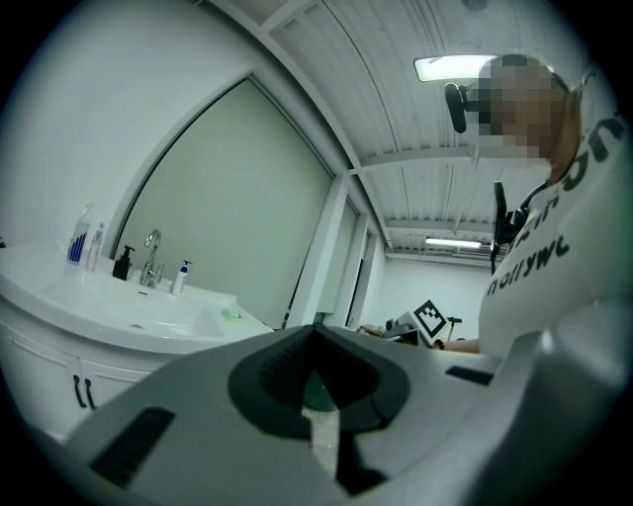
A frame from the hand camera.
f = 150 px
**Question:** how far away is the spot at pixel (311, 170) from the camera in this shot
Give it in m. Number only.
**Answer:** 1.60

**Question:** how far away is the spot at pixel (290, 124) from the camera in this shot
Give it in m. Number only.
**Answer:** 1.26

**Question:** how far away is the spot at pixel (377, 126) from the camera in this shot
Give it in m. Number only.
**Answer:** 1.33

